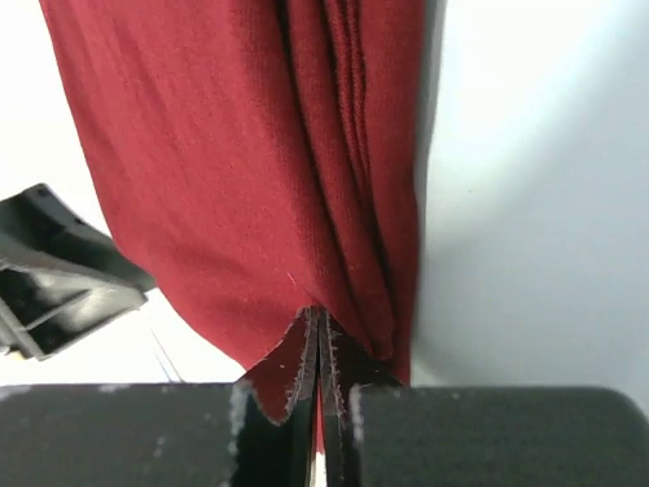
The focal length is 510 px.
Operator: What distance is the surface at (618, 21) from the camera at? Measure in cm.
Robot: 6.1 centimetres.
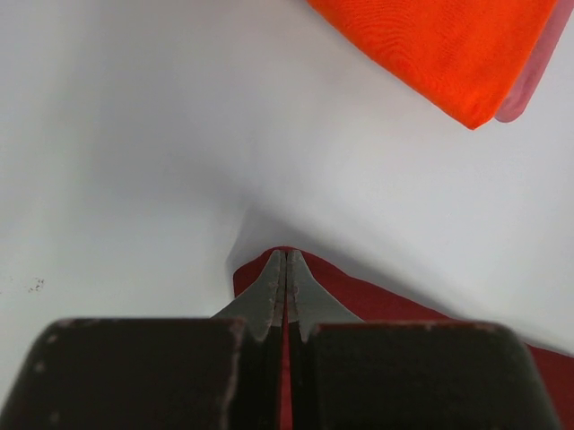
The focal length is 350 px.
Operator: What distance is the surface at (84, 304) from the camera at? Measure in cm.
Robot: 15.8 centimetres.
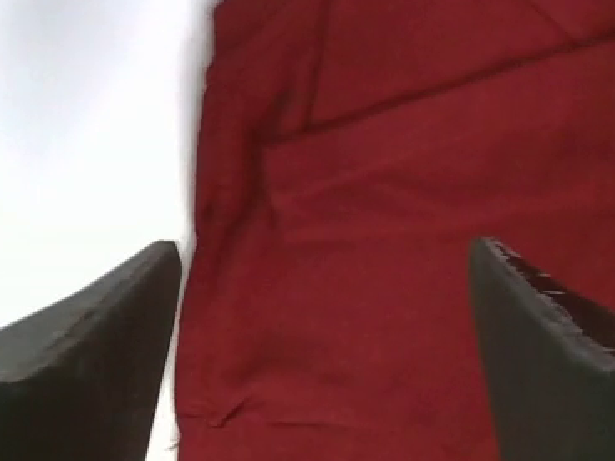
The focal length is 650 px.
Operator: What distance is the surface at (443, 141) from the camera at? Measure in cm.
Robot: 26.1 centimetres.
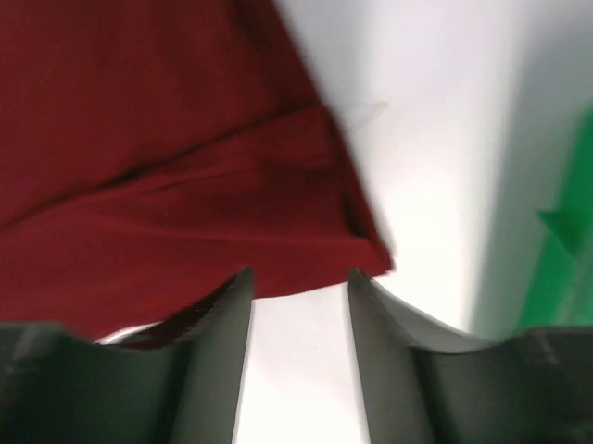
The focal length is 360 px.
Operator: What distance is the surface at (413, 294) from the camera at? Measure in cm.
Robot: 22.3 centimetres.
